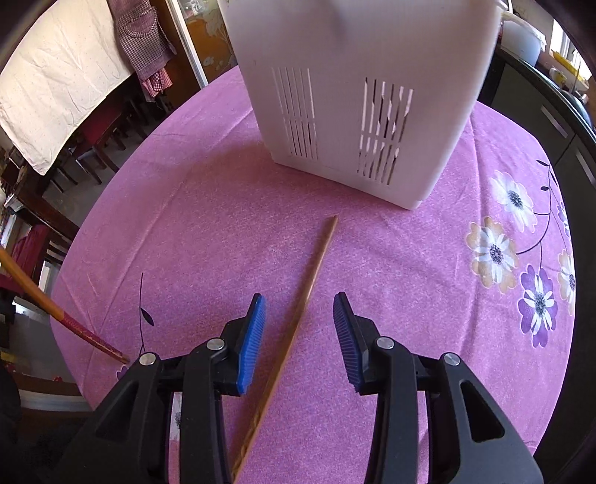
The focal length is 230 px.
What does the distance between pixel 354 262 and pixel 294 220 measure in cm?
5.3

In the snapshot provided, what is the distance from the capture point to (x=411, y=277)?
0.456 feet

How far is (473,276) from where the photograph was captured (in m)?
0.131

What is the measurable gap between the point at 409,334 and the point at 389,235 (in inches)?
2.75

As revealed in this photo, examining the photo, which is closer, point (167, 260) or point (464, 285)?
point (464, 285)

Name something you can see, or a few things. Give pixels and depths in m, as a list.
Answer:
- holder (357, 93): 0.095 m
- tablecloth (409, 261): 0.143 m

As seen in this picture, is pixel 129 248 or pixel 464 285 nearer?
pixel 464 285

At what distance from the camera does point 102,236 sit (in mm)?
194

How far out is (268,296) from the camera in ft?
0.480

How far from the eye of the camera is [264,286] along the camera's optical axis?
0.149 meters

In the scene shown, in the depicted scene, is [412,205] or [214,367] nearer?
[214,367]

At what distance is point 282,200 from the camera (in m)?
0.176

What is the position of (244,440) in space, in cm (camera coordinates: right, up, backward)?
(-3.4, -12.6, -10.6)

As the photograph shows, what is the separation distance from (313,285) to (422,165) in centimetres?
10.1

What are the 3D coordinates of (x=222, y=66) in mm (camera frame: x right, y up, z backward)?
(-464, 1135, -1064)

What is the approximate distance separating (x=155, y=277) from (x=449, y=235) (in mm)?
236

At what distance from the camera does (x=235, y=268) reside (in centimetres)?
15.7

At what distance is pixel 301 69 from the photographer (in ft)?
0.311
